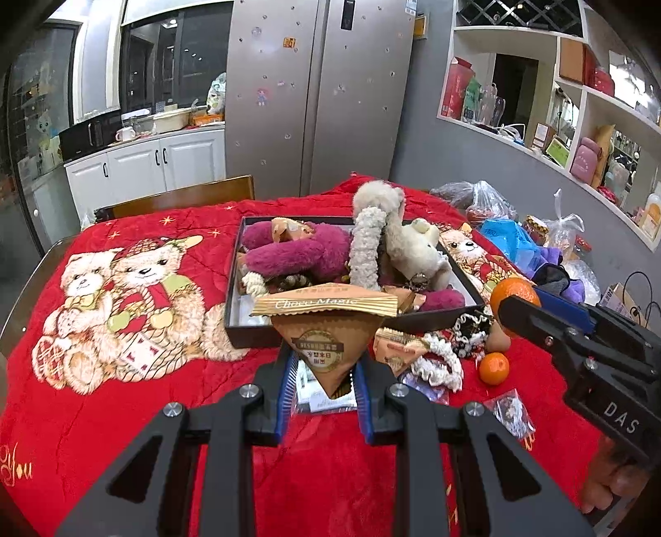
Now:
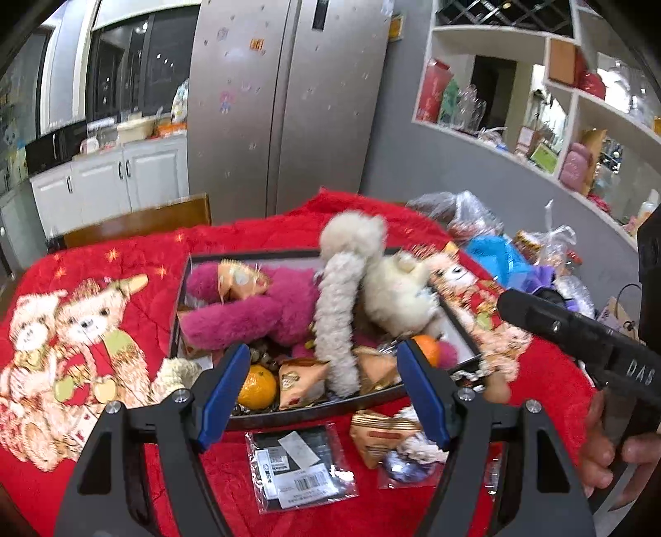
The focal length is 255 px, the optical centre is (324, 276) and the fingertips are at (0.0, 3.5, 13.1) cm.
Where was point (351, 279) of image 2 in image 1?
[376, 225]
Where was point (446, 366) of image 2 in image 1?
[454, 306]
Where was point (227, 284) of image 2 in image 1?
[282, 230]
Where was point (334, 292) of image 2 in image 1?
[363, 233]
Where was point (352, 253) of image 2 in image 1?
[376, 207]
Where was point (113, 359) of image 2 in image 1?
[171, 295]
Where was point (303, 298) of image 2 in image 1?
[340, 241]
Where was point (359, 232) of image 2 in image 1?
[381, 192]
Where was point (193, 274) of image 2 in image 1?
[248, 229]
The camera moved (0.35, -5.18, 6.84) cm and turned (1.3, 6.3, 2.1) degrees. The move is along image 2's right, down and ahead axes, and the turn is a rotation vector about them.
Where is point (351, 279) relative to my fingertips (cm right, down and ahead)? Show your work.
In image 1: (376, 225)
Lens distortion: small
Corrected for the turn = (376, 225) rotated by (-1.3, -6.3, -2.1) degrees = (345, 230)
Disparity in y = 230 - 279 = -49 px
Pixels from centre = 230 - 276 = -46 px
Depth = (focal length * move down - pixels from centre * move ahead) / disparity = (255 * (-5.18) - (-46) * 6.84) / (-49) = (-1320.9 - (-314.64)) / (-49) = -1006.26 / (-49) = 20.5 cm
Right of the camera = (x - centre x) * depth / focal length = (351 - 324) * 20.5 / 255 = 2.2 cm
Down from the camera = (y - centre y) * depth / focal length = (279 - 276) * 20.5 / 255 = 0.2 cm
From the fingertips = (right, down, depth) - fingertips = (2.2, 0.2, 20.5) - (0.0, 3.5, 13.1) = (2.2, -3.3, 7.4) cm
Is that point where the fingertips would close? no
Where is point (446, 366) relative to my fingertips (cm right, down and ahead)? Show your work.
In image 1: (454, 306)
Lens distortion: too large to triangulate
Depth by eye: about 21.8 cm
Right of the camera: about 12.0 cm
Down from the camera: about 8.9 cm
From the fingertips = (right, down, depth) - fingertips = (12.0, 8.9, 21.8) - (0.0, 3.5, 13.1) = (12.0, 5.4, 8.7) cm
Is that point where the fingertips would close? no
